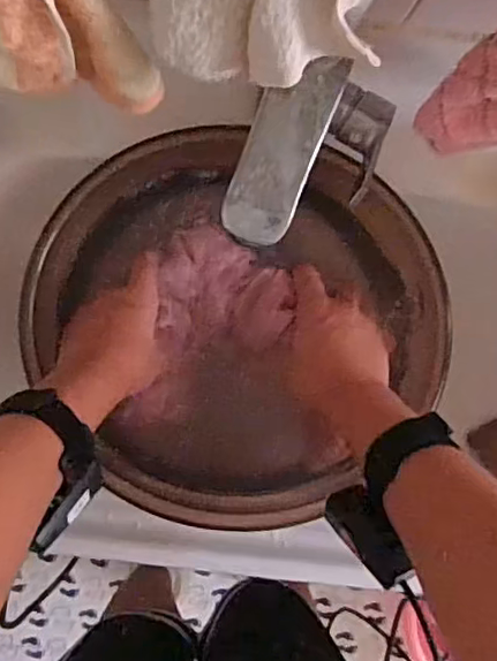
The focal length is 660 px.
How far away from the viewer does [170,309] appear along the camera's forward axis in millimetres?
550

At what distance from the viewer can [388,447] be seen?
443 mm

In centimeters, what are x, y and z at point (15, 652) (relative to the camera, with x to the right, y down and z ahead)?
(-42.8, 58.4, 124.6)

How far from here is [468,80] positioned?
0.377m

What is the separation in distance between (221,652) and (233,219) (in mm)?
608

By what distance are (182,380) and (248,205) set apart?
0.755ft

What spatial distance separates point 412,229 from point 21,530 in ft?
1.236

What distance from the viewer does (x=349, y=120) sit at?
47.3 cm

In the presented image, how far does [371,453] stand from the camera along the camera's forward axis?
1.467 ft

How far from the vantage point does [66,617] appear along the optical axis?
124.7 cm

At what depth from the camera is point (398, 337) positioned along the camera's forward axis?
575 mm

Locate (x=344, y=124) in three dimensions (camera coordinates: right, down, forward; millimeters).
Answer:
(70, -152, 475)

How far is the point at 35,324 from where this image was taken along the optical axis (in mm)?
512

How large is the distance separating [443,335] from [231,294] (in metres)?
0.178

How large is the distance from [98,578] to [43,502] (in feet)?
3.163

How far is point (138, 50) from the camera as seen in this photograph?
370mm

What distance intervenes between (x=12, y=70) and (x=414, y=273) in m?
0.352

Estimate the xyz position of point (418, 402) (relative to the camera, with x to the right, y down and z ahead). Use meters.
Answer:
(0.140, 0.057, 0.558)
